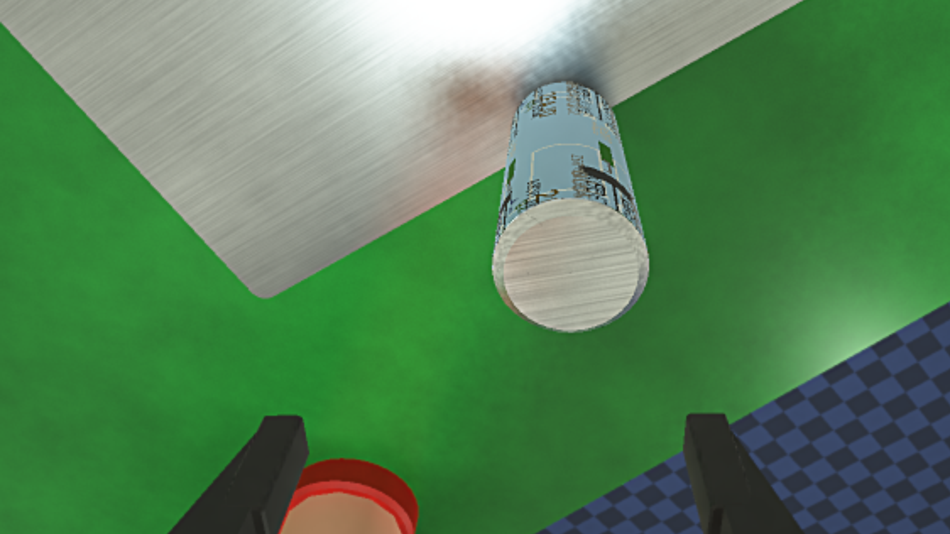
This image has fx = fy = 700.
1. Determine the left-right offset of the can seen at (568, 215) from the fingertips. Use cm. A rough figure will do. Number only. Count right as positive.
2
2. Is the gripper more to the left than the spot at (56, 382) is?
no
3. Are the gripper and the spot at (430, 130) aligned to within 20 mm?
no
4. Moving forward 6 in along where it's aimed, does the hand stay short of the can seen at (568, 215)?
no
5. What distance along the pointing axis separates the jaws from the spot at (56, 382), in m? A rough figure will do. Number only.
0.22
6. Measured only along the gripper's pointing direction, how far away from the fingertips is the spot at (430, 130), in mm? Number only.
216
